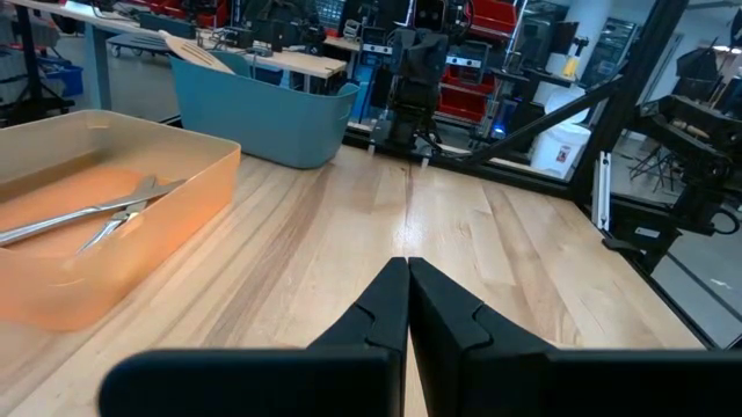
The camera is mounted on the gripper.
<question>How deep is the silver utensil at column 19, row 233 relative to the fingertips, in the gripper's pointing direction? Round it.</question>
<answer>7 in</answer>
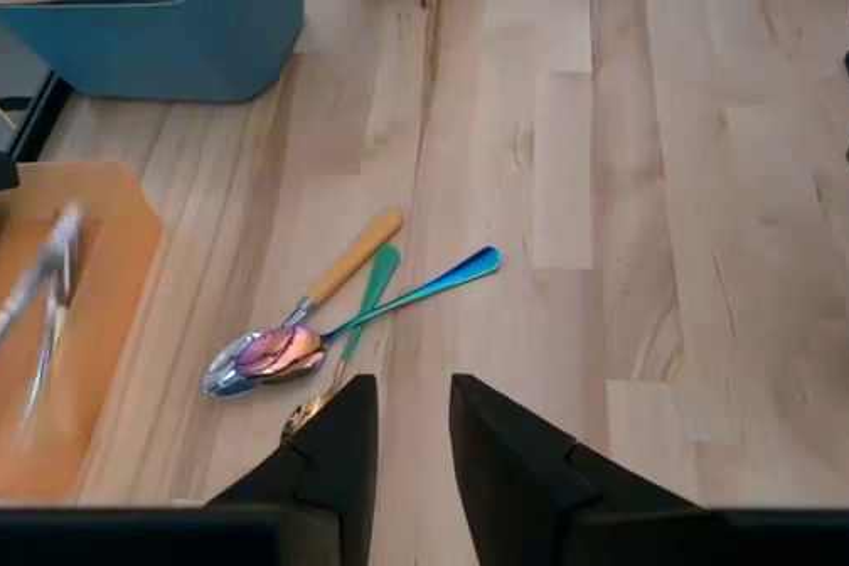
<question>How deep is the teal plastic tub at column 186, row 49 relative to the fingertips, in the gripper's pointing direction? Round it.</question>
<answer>16 in</answer>
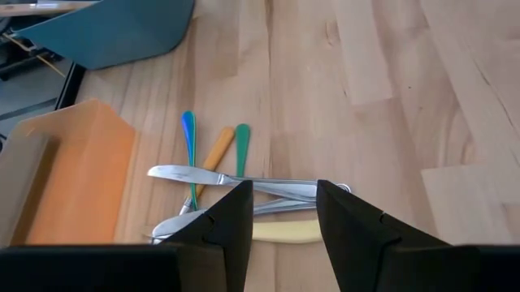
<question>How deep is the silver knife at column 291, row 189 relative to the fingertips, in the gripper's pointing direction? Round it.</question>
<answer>5 in</answer>
